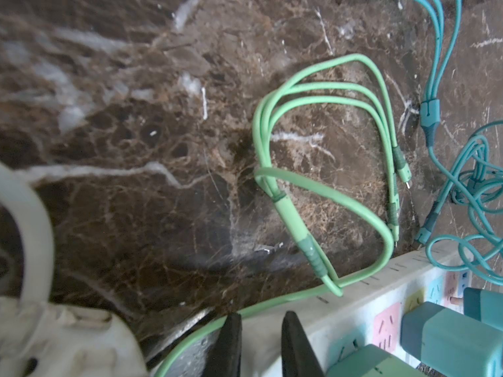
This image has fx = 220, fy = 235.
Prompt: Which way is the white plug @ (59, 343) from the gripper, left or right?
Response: left

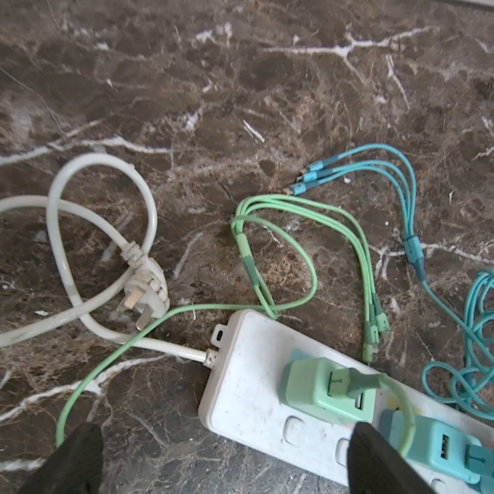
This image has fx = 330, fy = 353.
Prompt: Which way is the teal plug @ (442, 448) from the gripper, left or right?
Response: right

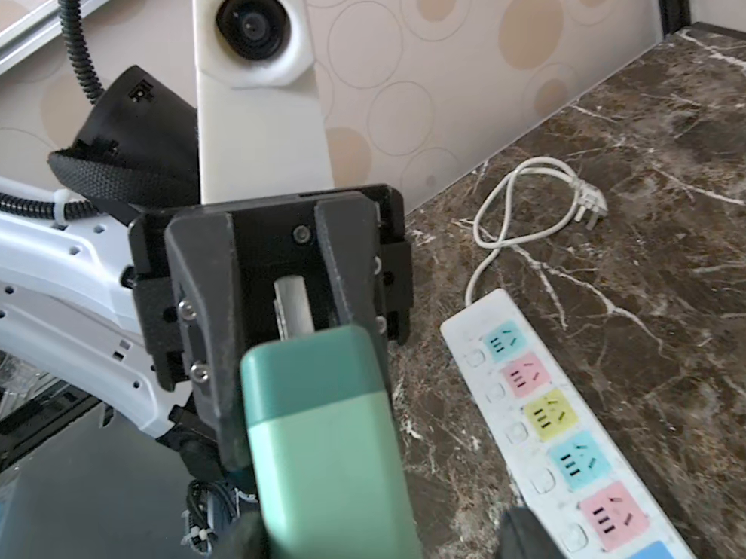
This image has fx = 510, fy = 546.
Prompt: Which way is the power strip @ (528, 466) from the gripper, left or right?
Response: right

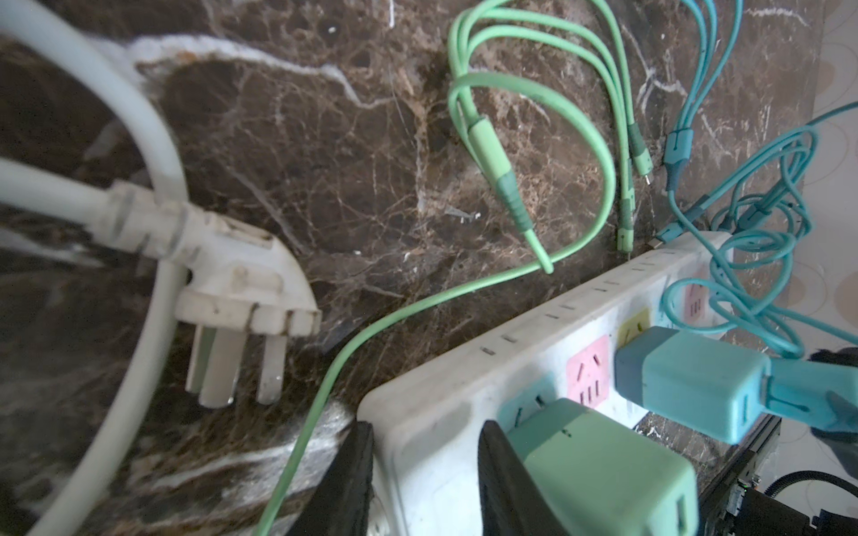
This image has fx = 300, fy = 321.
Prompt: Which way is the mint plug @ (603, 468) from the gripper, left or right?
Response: right

